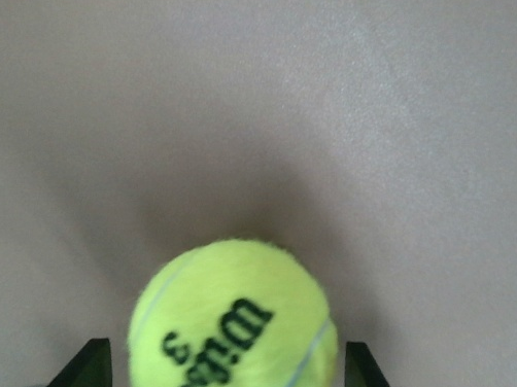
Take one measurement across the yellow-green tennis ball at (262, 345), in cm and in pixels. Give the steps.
Physical size ≈ 6.8 cm
Endpoints: (128, 345), (336, 345)
Size in pixels = 336 − 128 = 208 px
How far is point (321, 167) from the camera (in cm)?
15.6
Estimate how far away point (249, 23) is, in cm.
14.9
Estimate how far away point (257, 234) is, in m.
0.162
